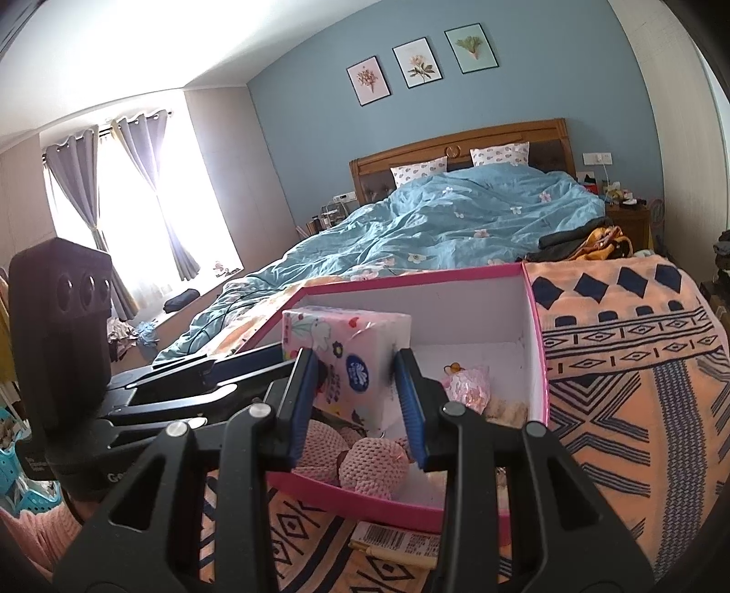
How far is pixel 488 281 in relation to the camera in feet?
0.885

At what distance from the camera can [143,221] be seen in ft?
6.308

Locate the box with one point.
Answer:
[534,347]

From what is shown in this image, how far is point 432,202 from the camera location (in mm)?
1334

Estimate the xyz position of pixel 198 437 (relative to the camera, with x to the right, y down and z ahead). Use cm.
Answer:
(-4.7, 4.6, 6.7)

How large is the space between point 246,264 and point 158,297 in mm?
925

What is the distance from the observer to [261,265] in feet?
8.785

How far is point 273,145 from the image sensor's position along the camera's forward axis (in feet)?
8.707

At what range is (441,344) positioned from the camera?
342mm

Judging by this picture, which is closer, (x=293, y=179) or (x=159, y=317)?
(x=159, y=317)

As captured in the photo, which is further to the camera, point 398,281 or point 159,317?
point 159,317

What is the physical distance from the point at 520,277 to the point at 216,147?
2801 millimetres

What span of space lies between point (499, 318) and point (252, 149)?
2946mm

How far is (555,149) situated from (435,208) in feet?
3.606

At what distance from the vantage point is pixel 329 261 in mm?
1181

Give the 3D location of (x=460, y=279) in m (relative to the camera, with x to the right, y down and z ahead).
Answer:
(0.113, -0.007, 0.285)

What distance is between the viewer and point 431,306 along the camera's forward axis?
1.041 feet

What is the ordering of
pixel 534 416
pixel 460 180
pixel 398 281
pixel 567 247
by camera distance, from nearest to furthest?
pixel 534 416, pixel 398 281, pixel 567 247, pixel 460 180

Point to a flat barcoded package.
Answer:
(397,543)

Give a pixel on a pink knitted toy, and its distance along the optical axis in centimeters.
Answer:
(370, 461), 17.5 centimeters
